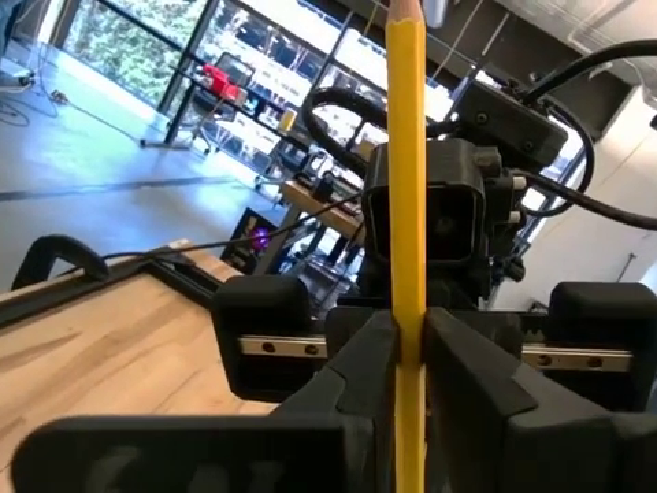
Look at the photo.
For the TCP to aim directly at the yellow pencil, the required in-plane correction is 0.1 in left and 2.6 in up.
